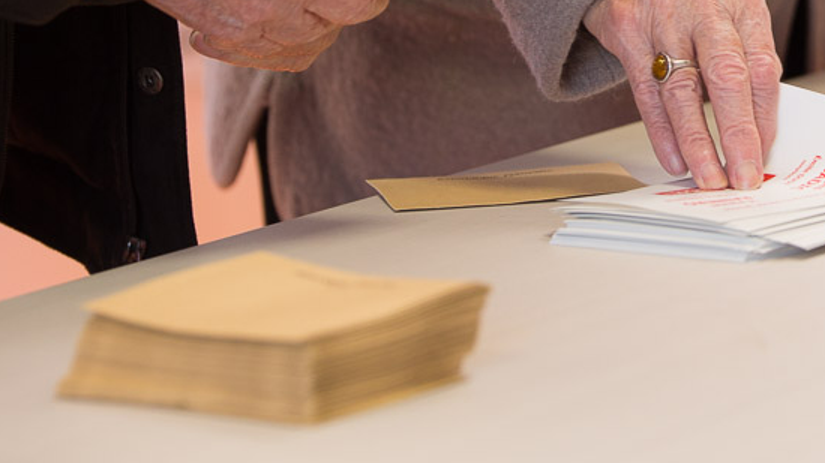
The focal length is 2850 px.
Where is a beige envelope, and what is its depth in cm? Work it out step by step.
Pixel: (506, 189)
Opposite edges: (369, 185), (642, 182)
Size in the image = sqrt((642 - 369)**2 + (185 - 182)**2) = 273 px
Physical size ~ 11.0 cm
Distance from the camera = focal length * physical size / size in the image = 2850 * 11.0 / 273 = 114.8 cm
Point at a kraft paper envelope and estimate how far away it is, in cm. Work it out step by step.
Pixel: (269, 298)
Opposite edges: (89, 306), (485, 291)
Size in the image = sqrt((485 - 89)**2 + (306 - 291)**2) = 396 px
Physical size ~ 12.6 cm
Distance from the camera = focal length * physical size / size in the image = 2850 * 12.6 / 396 = 90.7 cm
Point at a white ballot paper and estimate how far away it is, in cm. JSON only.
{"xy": [792, 200], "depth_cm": 107.3}
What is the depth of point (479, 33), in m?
1.33
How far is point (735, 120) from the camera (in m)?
1.11
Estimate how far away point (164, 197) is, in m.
1.19
